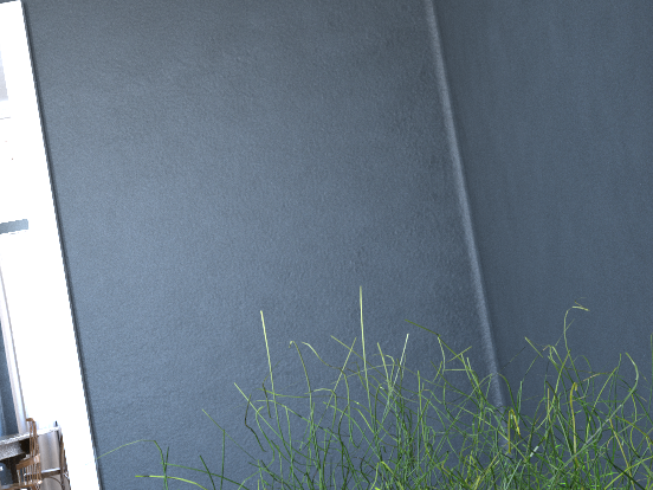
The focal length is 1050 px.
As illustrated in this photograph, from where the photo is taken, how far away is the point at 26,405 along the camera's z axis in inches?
432

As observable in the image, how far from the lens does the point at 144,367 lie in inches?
136

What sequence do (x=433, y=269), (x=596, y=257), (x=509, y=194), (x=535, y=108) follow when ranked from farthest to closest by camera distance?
(x=433, y=269), (x=509, y=194), (x=535, y=108), (x=596, y=257)

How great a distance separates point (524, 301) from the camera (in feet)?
8.94

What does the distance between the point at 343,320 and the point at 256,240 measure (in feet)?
1.29

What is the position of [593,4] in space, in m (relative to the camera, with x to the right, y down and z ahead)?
(0.41, -0.37, 1.67)

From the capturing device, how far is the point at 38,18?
360 centimetres

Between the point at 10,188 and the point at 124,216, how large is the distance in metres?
6.85

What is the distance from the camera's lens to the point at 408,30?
3558 mm

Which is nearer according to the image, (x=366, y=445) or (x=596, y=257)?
(x=596, y=257)

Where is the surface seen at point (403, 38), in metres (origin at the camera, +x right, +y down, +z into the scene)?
(0.26, -0.68, 3.55)

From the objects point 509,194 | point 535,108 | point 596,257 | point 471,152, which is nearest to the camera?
point 596,257

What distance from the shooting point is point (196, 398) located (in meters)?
3.45

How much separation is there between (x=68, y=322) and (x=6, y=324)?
8.01 metres

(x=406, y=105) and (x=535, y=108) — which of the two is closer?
(x=535, y=108)

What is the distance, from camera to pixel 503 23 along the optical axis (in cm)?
242

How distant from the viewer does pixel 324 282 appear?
137 inches

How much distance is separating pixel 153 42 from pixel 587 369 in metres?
2.06

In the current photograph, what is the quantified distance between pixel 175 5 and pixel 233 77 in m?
0.31

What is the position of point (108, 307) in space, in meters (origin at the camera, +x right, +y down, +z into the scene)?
(-0.73, 0.21, 3.49)

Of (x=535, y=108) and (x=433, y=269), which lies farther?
(x=433, y=269)

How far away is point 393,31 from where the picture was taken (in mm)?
3559

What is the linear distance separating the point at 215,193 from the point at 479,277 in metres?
0.92
